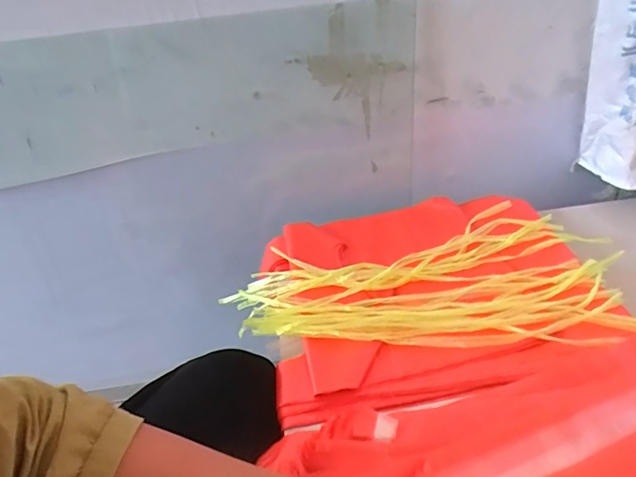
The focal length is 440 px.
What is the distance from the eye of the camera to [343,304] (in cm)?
61.7

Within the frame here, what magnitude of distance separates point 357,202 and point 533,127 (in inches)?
14.74

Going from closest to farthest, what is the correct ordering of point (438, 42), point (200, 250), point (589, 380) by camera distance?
point (589, 380)
point (438, 42)
point (200, 250)

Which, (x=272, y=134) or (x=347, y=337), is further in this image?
(x=272, y=134)

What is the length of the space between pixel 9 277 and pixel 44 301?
9.7cm

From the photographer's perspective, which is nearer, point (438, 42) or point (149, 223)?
point (438, 42)

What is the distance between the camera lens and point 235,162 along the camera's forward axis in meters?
0.865

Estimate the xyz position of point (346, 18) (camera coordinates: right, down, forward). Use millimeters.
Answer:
(44, -342, 692)

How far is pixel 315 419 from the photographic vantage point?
0.524 m

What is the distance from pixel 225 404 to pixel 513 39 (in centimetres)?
77.6

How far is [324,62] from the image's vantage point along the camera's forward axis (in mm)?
722

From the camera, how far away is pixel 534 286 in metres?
0.622

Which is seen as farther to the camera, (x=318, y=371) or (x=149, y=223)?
(x=149, y=223)

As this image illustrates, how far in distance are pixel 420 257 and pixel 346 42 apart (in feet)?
1.177

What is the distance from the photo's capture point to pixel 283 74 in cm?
75.1

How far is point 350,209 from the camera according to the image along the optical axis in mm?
954

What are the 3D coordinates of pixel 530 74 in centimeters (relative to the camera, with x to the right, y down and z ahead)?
(39.4, -30.5, 82.4)

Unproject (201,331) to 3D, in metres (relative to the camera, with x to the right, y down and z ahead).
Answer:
(-0.317, 0.253, 1.206)

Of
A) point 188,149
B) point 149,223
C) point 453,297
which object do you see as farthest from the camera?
point 149,223

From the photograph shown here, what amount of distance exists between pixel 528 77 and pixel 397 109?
0.871ft

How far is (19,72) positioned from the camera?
74.8 centimetres

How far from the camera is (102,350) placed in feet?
3.780

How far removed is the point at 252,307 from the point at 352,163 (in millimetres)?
370
